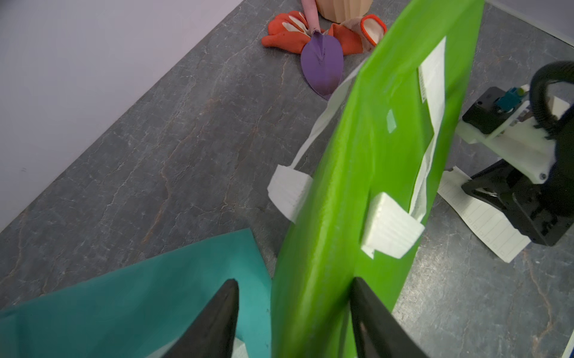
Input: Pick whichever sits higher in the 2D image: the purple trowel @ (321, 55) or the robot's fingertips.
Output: In the 2D image, the purple trowel @ (321, 55) appears higher than the robot's fingertips.
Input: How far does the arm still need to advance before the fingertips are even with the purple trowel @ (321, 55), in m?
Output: Around 0.326m forward.
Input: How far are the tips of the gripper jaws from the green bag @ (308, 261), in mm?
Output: The green bag @ (308, 261) is 29mm away.
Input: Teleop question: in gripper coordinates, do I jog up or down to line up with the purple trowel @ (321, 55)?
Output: The gripper should go up.
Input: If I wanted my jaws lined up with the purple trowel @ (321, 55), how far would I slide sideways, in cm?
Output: Estimate: 5.4cm to the right.
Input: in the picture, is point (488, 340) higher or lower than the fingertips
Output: Point (488, 340) is lower in the picture.
